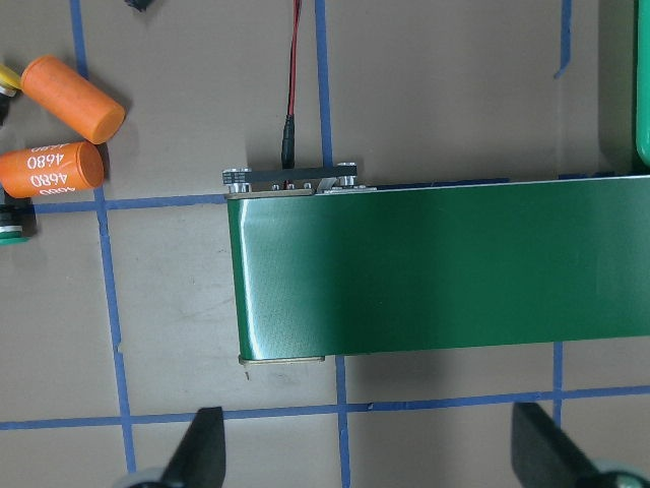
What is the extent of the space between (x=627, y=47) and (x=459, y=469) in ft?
1.589

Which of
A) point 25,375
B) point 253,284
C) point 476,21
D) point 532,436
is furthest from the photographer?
point 25,375

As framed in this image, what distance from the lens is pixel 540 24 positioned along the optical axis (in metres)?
0.471

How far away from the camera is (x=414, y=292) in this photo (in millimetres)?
432

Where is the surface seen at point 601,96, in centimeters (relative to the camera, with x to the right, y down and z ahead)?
(28.1, -15.3, 48.1)

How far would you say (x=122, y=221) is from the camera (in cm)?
49.5

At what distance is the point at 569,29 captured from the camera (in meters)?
0.472

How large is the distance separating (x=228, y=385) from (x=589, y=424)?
0.410 metres

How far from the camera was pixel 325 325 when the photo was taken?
0.435m

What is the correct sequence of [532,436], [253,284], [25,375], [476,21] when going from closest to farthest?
[532,436], [253,284], [476,21], [25,375]

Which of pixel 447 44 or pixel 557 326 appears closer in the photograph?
pixel 557 326

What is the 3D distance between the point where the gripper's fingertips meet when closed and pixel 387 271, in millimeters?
275

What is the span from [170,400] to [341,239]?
0.901 feet

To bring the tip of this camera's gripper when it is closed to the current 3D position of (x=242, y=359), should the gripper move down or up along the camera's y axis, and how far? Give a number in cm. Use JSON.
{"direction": "down", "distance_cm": 4.9}

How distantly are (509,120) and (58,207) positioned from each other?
478mm

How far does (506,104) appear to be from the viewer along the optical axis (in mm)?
482

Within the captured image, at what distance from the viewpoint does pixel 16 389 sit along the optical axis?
20.38 inches

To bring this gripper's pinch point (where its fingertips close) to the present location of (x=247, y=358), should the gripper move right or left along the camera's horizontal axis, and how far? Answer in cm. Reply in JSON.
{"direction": "left", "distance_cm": 8.8}

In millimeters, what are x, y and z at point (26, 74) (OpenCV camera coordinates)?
(-280, -159, 437)

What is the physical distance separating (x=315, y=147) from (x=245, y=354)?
21.7cm

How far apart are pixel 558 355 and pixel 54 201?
56.7 centimetres

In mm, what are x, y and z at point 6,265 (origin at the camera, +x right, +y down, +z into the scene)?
(-342, 21, 500)

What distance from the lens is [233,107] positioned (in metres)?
0.479

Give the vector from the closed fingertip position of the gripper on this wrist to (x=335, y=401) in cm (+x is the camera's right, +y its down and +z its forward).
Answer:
(-0.4, 11.5, 36.4)

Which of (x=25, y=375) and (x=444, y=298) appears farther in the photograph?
(x=25, y=375)

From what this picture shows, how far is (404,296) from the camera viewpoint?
432 millimetres

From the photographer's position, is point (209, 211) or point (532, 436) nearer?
point (532, 436)
